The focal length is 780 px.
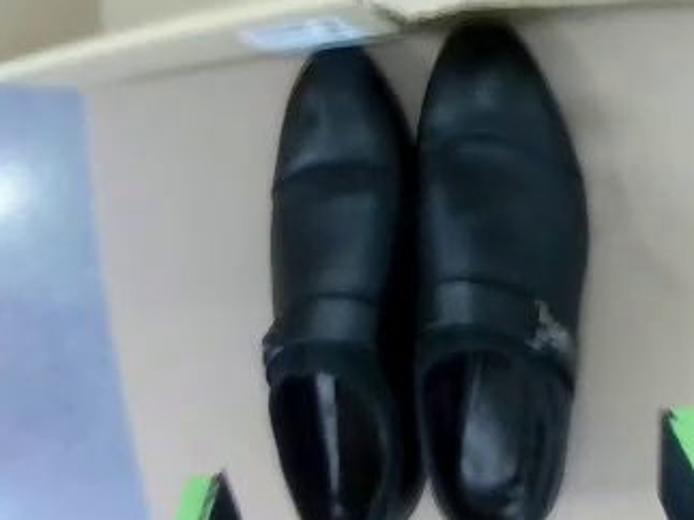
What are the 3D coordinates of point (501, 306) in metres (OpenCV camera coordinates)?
(0.071, 0.022, 0.355)

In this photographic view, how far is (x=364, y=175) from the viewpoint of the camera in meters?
0.403

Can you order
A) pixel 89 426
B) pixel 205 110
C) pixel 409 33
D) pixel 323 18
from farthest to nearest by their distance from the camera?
pixel 89 426, pixel 205 110, pixel 409 33, pixel 323 18

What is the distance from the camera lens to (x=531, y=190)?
0.379m

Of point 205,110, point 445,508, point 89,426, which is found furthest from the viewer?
point 89,426

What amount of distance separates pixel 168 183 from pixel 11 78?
0.446 ft

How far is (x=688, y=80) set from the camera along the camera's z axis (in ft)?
1.276

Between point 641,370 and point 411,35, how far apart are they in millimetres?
232

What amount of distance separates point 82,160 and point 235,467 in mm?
1191

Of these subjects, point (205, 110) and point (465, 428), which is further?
point (205, 110)

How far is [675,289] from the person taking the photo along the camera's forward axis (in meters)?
0.410

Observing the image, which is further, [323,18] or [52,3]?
[52,3]

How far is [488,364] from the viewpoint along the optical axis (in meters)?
0.364

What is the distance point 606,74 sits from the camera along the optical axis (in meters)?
0.401

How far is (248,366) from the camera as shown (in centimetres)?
49.4

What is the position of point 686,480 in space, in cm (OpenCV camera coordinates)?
(5.8, 3.9, 12.3)

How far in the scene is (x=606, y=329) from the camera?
42.5cm

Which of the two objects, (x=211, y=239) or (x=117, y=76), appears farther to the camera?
(x=211, y=239)

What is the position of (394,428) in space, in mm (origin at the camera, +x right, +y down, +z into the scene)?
(23, 83, 377)

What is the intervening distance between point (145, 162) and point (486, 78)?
0.753ft

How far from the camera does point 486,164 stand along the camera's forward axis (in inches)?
15.05

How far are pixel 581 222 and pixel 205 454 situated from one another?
0.961 ft

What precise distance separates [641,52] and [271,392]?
0.266 metres
